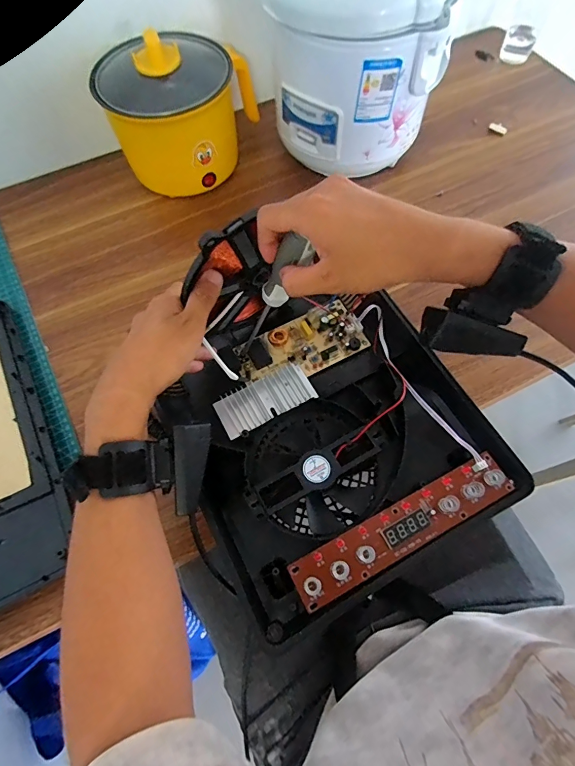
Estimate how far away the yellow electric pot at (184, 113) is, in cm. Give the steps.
Edge pixels: (90, 94), (255, 94)
Physical size ≈ 22.3 cm
Size in pixels = 255 - 90 = 165 px
Focal length ≈ 390 px
Depth = focal length · physical size / size in pixels = 390 · 22.3 / 165 = 52.7 cm
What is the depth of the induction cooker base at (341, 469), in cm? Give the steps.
Edge pixels: (224, 291), (409, 572)
Physical size ≈ 33.8 cm
Size in pixels = √((409 - 224)² + (572 - 291)²) = 336 px
Depth = focal length · physical size / size in pixels = 390 · 33.8 / 336 = 39.2 cm
